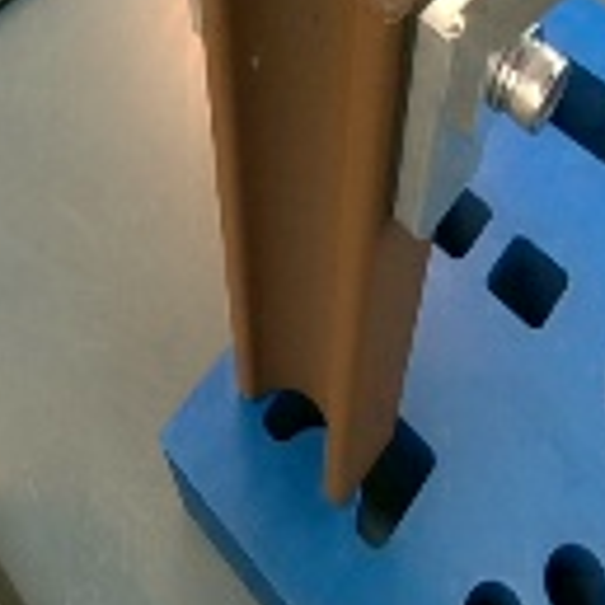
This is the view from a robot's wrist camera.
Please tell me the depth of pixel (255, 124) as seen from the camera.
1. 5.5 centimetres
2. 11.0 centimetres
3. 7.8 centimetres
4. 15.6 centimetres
4
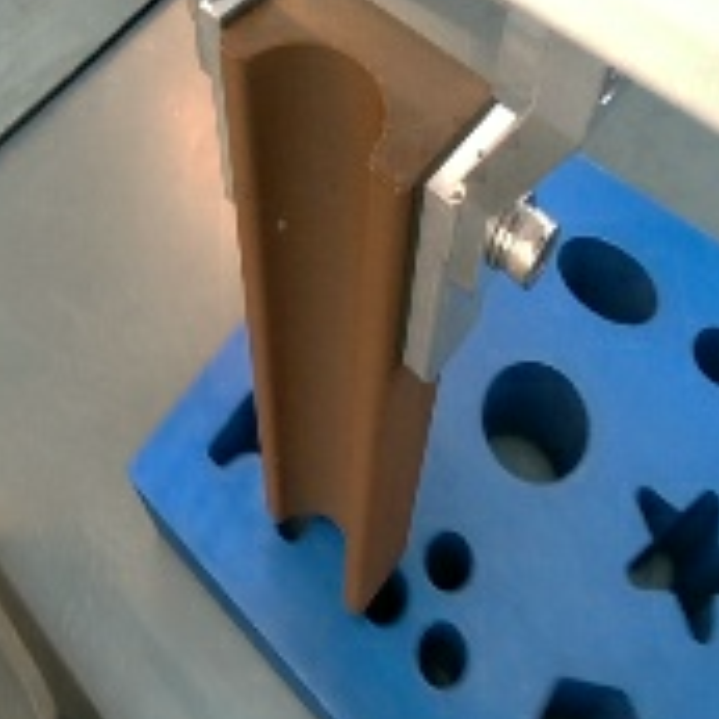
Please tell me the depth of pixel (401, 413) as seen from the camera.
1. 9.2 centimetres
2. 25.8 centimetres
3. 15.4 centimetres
3
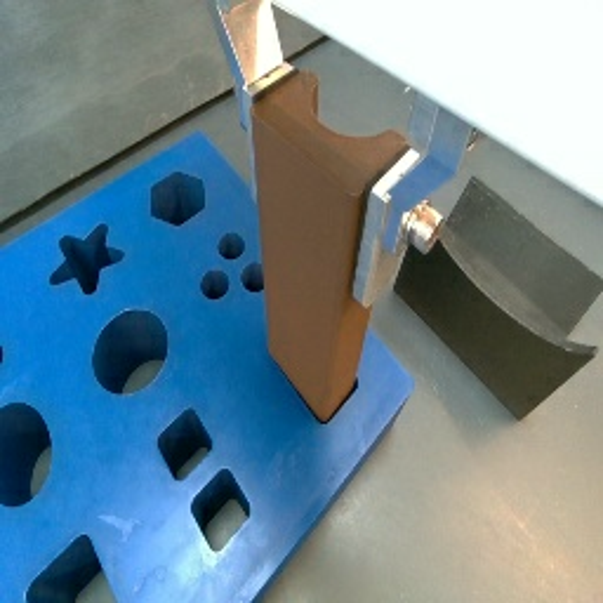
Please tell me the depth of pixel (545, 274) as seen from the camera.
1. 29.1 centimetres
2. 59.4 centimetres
1
